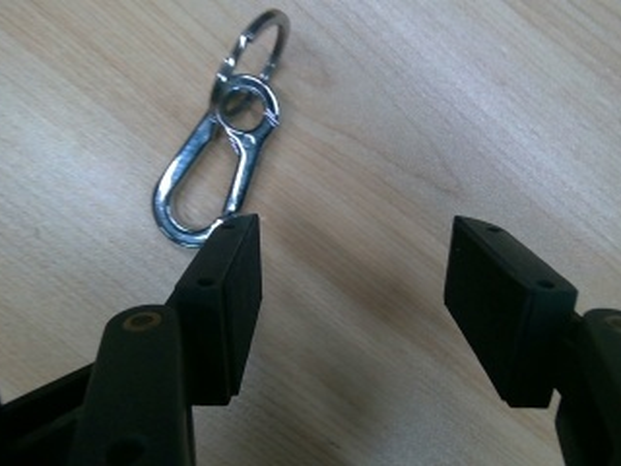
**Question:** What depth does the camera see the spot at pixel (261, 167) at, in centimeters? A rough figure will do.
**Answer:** Around 12 centimeters.

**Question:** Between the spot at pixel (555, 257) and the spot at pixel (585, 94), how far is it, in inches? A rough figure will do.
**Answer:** Around 2 inches.

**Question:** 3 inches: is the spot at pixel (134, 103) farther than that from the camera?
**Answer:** Yes.

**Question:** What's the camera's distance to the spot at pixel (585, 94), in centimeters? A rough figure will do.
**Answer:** Around 12 centimeters.

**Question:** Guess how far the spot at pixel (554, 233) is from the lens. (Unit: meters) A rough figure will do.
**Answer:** Around 0.12 meters.

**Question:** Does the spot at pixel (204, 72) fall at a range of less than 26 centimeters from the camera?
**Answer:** Yes.

